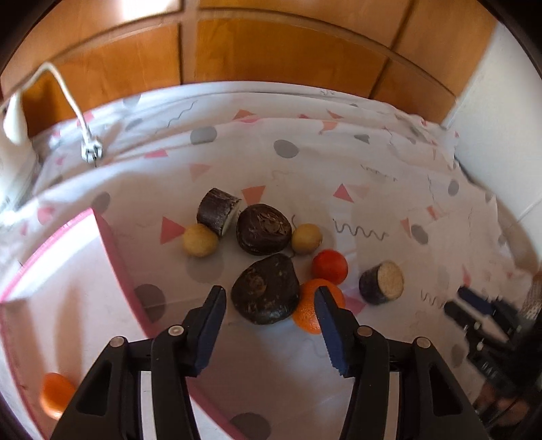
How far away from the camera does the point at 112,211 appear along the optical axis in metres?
0.159

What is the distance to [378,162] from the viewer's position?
0.879ft

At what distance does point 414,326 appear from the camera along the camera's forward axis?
158 millimetres

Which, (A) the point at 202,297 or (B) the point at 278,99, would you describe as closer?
(A) the point at 202,297

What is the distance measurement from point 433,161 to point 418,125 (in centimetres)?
11.5

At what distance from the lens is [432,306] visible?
172mm

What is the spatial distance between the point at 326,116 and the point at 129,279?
355mm

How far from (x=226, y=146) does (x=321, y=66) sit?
0.852 ft

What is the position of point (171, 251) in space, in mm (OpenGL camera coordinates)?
(-79, -13, -156)

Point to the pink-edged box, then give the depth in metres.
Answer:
(111, 243), 0.134 metres

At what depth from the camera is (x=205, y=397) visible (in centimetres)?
10.7

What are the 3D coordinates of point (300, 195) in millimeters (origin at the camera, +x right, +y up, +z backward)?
(32, 41, -210)

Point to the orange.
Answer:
(309,311)

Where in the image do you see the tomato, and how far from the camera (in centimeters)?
[329,266], 15.4 centimeters

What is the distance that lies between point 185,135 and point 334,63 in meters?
0.308

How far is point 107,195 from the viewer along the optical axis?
16.3 cm

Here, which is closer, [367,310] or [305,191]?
[367,310]

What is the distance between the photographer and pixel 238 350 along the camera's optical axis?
0.427 ft

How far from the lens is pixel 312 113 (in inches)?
11.58

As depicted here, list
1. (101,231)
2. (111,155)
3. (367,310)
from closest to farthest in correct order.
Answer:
(101,231), (367,310), (111,155)
